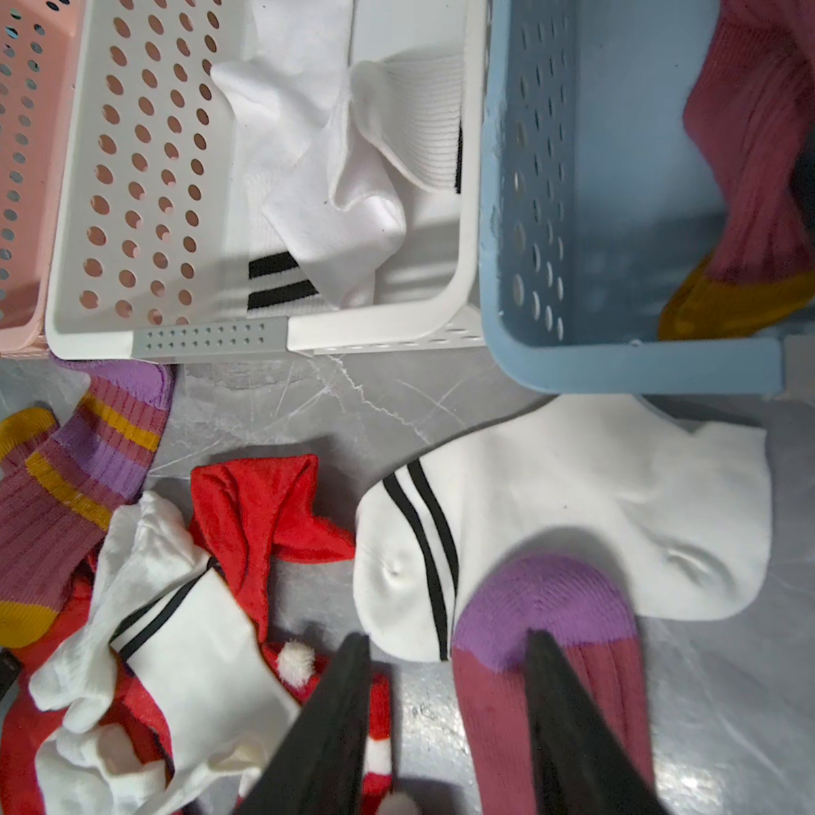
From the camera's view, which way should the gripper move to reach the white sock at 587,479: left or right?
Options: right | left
right
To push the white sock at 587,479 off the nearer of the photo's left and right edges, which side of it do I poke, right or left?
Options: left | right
left
